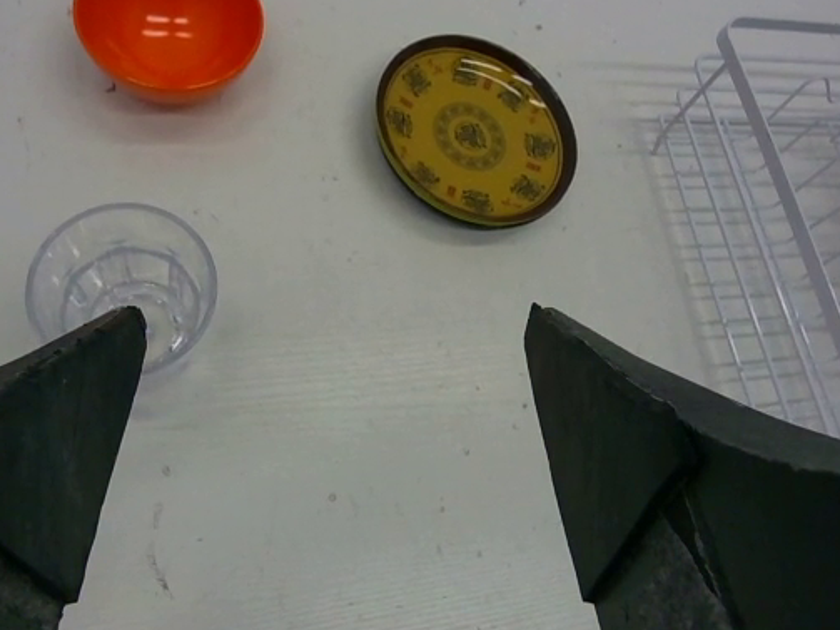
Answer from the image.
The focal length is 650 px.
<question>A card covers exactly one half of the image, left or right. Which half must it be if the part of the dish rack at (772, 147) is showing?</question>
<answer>left</answer>
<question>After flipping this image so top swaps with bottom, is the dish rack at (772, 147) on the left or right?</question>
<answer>right</answer>
